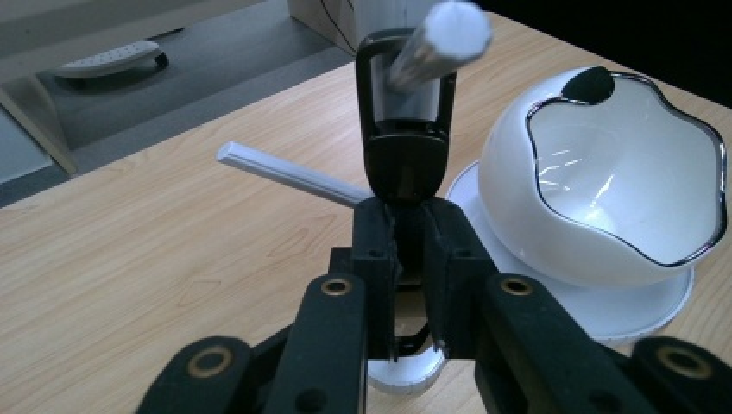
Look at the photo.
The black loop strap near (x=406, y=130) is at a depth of 9.1 cm.
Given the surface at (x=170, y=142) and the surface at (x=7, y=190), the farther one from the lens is the surface at (x=7, y=190).
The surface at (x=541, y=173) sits 26.7 cm from the camera.
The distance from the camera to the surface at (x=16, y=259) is 28.8 cm.
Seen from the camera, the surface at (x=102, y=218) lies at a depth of 31.2 cm.
